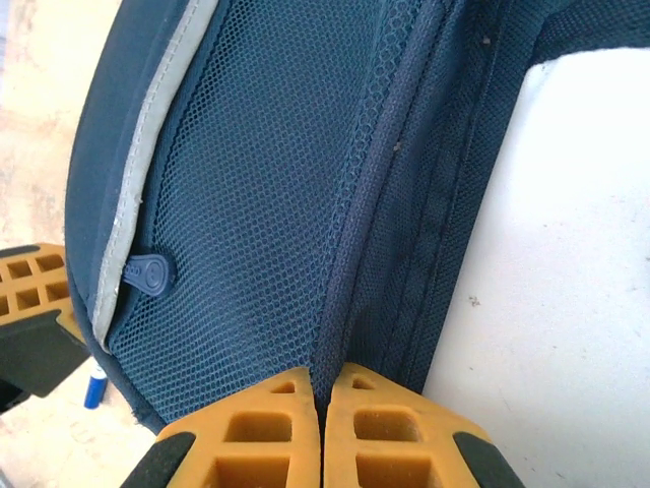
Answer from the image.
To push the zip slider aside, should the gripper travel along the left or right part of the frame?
left
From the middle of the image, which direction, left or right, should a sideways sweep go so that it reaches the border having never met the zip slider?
right
